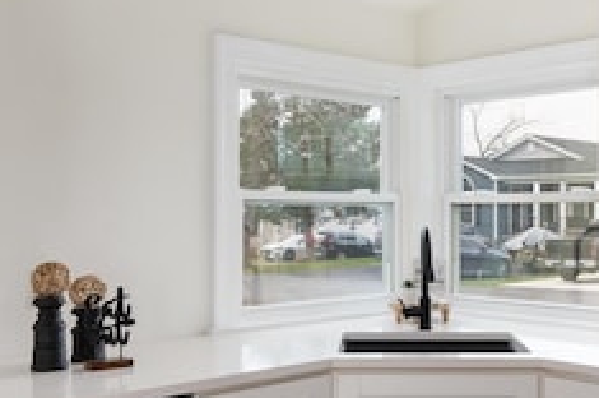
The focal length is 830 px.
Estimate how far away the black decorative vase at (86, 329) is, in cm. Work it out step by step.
Opposite edges: (88, 295), (86, 364)
Actual size: about 19.0 cm
Size in pixels = sqrt((88 - 86)^2 + (364 - 295)^2) = 69 px
Depth = focal length * actual size / size in pixels = 830 * 19.0 / 69 = 228.6 cm
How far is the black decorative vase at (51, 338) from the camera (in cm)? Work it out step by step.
Opposite edges: (49, 294), (49, 372)
Actual size: about 21.0 cm
Size in pixels = 372 - 294 = 78 px
Depth = focal length * actual size / size in pixels = 830 * 21.0 / 78 = 223.5 cm
